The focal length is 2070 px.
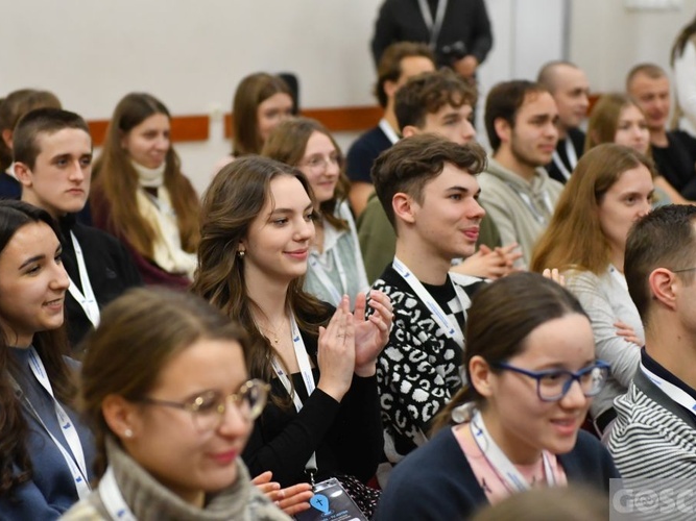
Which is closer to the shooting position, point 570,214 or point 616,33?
point 570,214

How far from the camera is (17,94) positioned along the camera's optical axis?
9165mm

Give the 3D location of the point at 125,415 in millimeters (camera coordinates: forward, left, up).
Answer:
(3367, 361, -252)

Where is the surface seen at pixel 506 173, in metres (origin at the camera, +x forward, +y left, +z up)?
(8.85, -0.68, 0.37)

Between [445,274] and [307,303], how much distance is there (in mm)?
616

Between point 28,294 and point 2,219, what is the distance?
0.21 m

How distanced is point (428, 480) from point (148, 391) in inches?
25.9

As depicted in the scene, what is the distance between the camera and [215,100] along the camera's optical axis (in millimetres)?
13567

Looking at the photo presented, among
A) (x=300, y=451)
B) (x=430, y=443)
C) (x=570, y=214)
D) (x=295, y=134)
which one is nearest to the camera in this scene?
(x=430, y=443)

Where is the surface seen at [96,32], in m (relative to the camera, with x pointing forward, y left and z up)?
(12.29, 1.49, 1.35)

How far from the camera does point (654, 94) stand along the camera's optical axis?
1242cm

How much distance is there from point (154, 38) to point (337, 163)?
472cm

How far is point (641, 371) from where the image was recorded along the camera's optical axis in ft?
16.3

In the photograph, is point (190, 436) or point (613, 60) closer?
point (190, 436)

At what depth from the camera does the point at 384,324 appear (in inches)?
205

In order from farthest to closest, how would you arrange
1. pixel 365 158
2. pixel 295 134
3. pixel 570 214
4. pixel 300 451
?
pixel 365 158 > pixel 295 134 > pixel 570 214 > pixel 300 451

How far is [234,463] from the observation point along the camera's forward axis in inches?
133

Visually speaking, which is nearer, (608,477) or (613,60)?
(608,477)

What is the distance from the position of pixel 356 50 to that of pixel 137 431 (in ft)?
39.0

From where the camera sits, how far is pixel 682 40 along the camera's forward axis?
1262 centimetres

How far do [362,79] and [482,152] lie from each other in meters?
8.89

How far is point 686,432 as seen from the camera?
183 inches

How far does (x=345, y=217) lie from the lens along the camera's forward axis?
27.6 feet
